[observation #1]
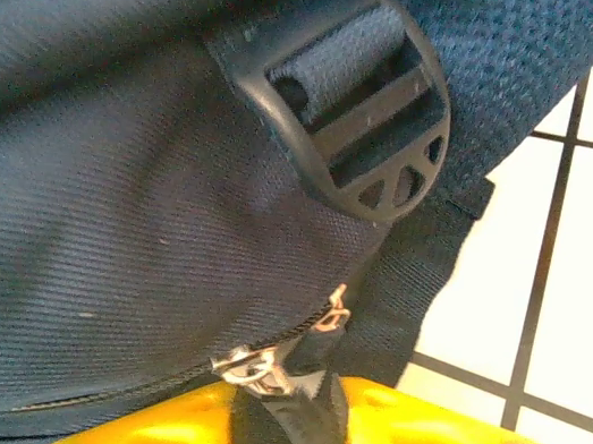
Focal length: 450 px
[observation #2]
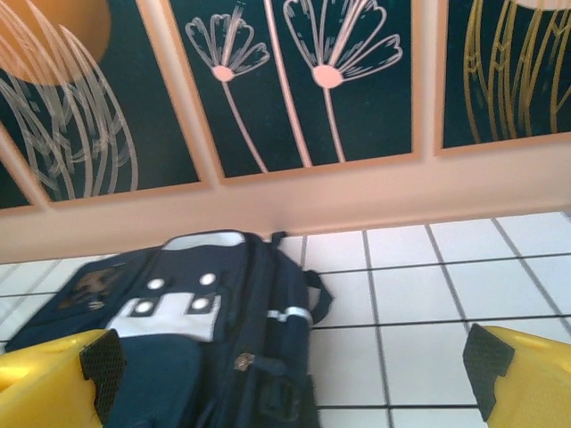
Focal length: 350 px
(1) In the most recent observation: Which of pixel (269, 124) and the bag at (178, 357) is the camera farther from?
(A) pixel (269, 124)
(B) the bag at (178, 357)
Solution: (A) pixel (269, 124)
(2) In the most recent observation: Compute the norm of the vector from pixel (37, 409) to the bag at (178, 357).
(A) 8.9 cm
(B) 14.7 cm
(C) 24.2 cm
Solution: (C) 24.2 cm
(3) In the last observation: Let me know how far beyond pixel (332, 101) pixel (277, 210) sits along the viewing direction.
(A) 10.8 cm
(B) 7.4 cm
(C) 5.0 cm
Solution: (A) 10.8 cm
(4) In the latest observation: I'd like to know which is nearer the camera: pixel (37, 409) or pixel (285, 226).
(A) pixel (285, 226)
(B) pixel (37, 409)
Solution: (B) pixel (37, 409)
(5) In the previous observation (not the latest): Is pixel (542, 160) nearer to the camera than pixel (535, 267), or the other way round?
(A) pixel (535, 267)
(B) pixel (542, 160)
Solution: (A) pixel (535, 267)
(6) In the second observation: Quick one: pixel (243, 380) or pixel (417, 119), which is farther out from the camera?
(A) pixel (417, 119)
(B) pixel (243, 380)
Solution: (A) pixel (417, 119)
